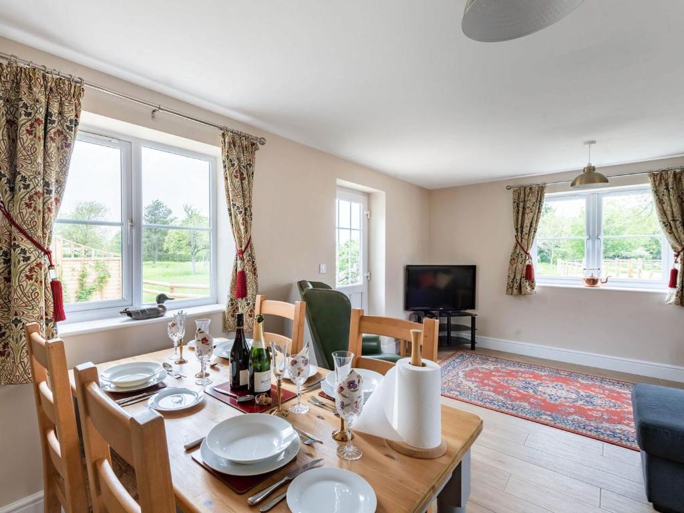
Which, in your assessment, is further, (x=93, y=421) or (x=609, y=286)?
(x=609, y=286)

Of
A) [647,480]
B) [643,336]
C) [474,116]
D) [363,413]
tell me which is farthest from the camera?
[643,336]

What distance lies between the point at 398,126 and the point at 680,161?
3269 mm

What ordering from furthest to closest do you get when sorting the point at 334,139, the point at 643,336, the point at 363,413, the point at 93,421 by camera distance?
the point at 643,336
the point at 334,139
the point at 363,413
the point at 93,421

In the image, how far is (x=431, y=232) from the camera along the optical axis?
218 inches

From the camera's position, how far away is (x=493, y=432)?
2.62 metres

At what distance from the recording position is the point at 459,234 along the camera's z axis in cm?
521

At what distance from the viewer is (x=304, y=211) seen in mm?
3281

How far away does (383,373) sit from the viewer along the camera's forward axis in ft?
4.76

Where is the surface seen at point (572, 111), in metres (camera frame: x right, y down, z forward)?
(1.73, -1.08, 2.54)

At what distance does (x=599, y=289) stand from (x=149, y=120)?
4931mm

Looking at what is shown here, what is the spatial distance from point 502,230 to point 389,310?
6.44 ft

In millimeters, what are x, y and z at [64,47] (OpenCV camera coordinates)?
(-1442, -1085, 1766)

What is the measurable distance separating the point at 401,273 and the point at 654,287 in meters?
2.93

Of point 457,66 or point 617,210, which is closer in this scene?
point 457,66

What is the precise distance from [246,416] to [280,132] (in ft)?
8.25

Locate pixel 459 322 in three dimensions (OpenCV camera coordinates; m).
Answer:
(1.81, 1.01, 5.24)

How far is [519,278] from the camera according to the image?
180 inches

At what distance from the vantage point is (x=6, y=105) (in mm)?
1606

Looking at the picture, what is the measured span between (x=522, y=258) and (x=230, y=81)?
4116mm

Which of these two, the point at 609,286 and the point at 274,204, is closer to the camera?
the point at 274,204

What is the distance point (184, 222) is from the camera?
8.61ft

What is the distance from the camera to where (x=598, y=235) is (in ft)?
14.0
